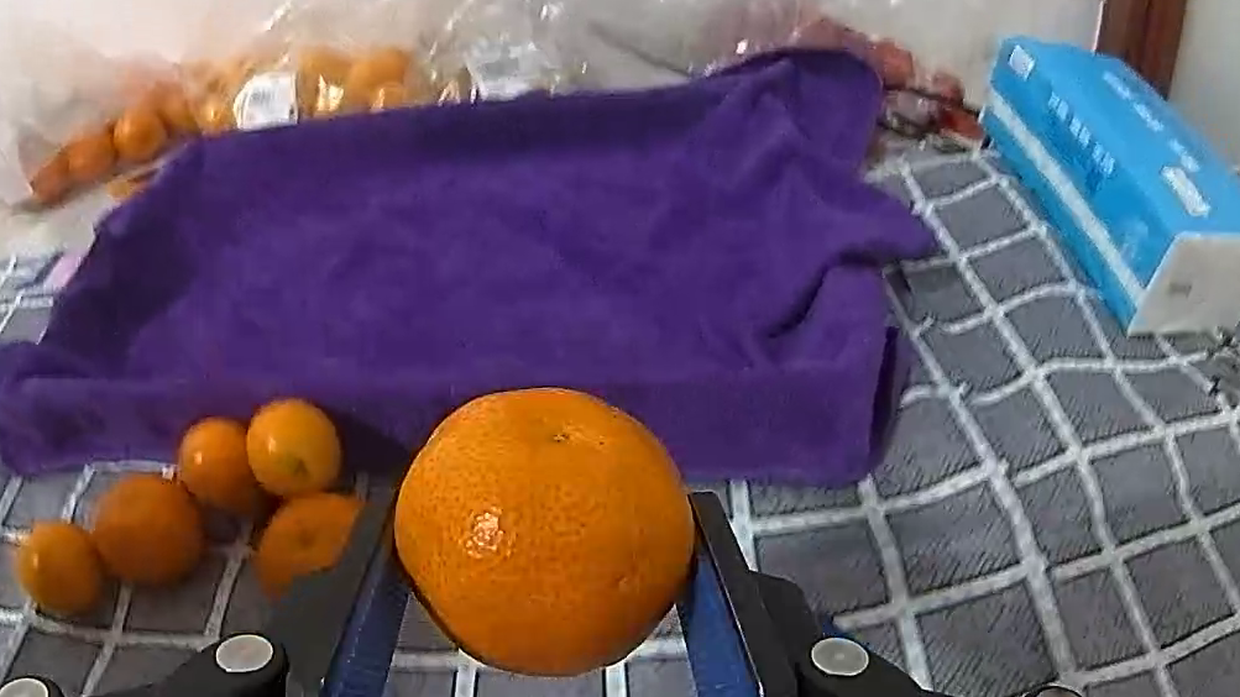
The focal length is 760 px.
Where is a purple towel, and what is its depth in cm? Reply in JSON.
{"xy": [675, 253], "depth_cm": 32.0}
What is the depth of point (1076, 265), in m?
0.270
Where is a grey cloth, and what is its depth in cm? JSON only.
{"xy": [1060, 527], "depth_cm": 19.3}
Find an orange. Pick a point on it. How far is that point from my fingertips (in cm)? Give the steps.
Where the fingertips would meet: pixel (548, 527), depth ~ 12.9 cm
Orange: pixel (544, 515), depth ~ 9.2 cm
Forward = object depth - fingertip depth = 9.2 - 12.9 = -3.7 cm
Right of the fingertips ~ -0.1 cm
Down from the fingertips ~ -1.2 cm
Straight-line distance = sqrt(forward**2 + right**2 + down**2) = sqrt((-3.7)**2 + (-0.1)**2 + (-1.2)**2) = 3.9 cm
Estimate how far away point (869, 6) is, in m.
0.415
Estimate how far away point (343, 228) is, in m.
0.374
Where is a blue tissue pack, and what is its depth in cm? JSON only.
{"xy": [1162, 226], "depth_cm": 21.5}
